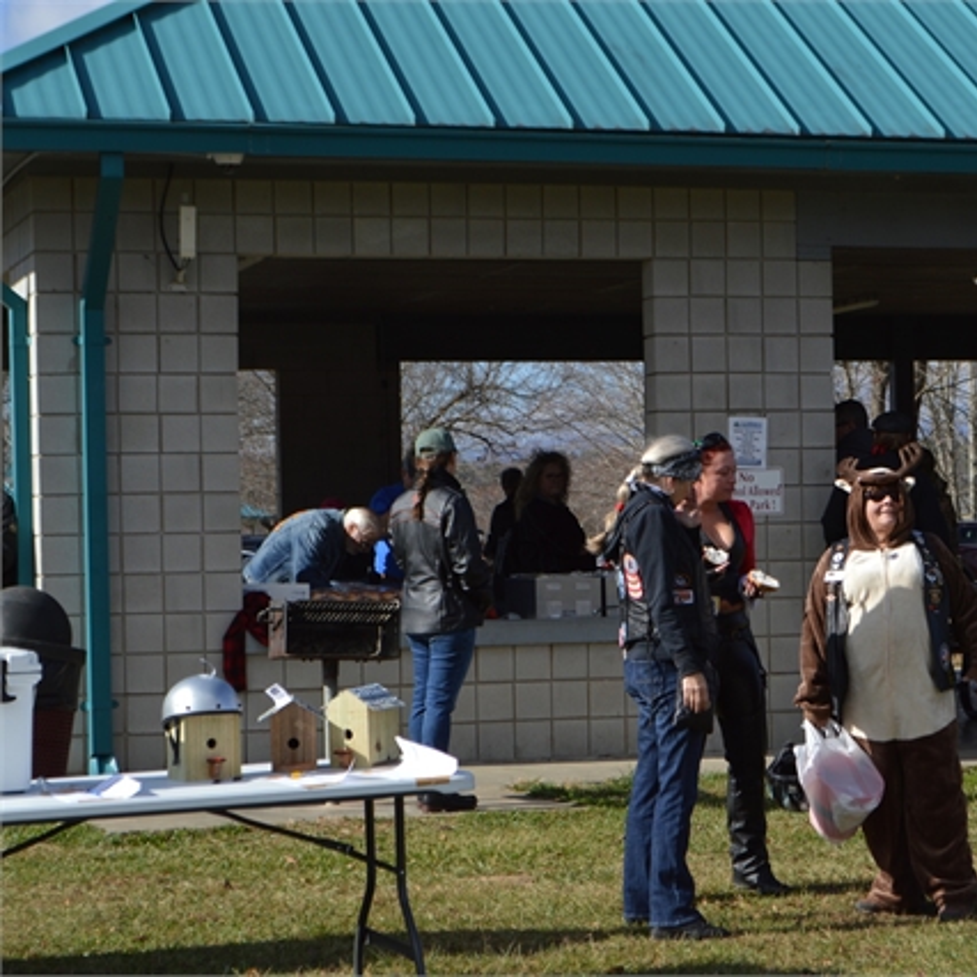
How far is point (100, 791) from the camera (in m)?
10.10
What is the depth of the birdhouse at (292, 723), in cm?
1083.3
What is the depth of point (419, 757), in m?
10.58
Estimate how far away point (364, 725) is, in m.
10.73
